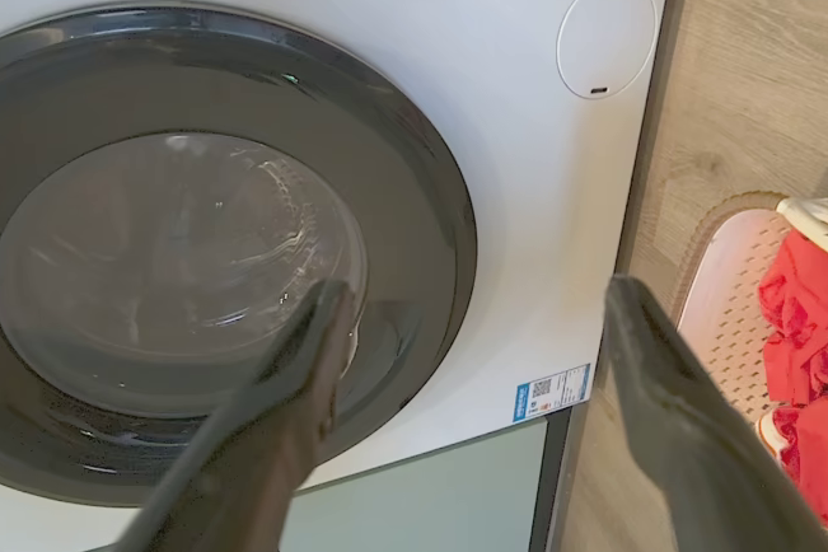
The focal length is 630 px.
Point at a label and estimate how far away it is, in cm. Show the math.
Position in the image: (551, 393)
Edge pixels: (513, 405), (590, 381)
Span in pixels = sqrt((590 - 513)^2 + (405 - 381)^2) = 81 px
Real span: about 11.0 cm
Distance = focal length * real span / span in pixels = 630 * 11.0 / 81 = 85.6 cm
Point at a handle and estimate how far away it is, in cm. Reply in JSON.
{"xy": [815, 221], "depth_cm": 33.6}
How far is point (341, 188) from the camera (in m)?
0.545
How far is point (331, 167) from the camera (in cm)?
53.0
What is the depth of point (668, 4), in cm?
65.1
